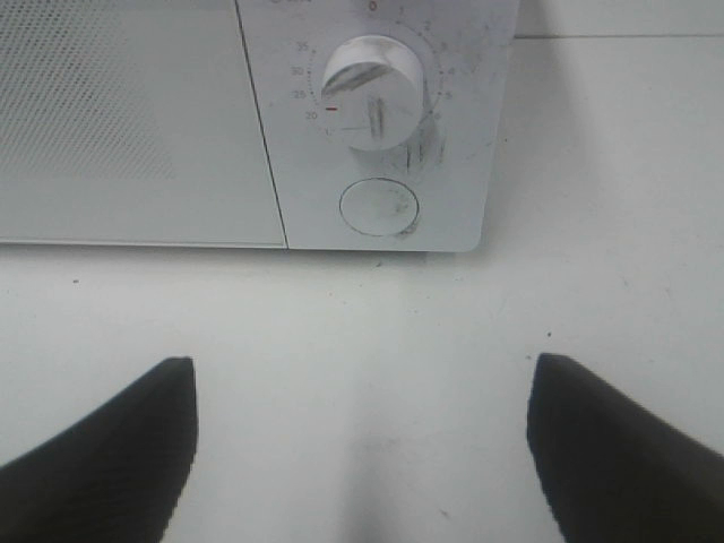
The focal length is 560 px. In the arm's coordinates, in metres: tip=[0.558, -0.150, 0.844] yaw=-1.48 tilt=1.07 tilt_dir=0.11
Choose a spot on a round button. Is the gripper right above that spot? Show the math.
Round button: at (379, 209)
Going straight down, the gripper lands at: (367, 534)
Error right in the picture ~ 0.008 m
Error up in the picture ~ 0.124 m
Picture right, in the arm's axes = (cos(yaw), sin(yaw)) = (cos(-1.48), sin(-1.48)) = (0.091, -0.996)
Picture up, in the arm's axes = (-sin(yaw), cos(yaw)) = (0.996, 0.091)
Move = error right * picture right + error up * picture up = 0.008 * (0.091, -0.996) + 0.124 * (0.996, 0.091) = (0.124, 0.003) m
Target = tip + move = (0.558, -0.150) + (0.124, 0.003) = (0.682, -0.147) m
Length of the move = sqrt(0.124**2 + 0.003**2) = 0.124 m
Lined up (within 0.02 m)? 0.124 >= 0.02, so no
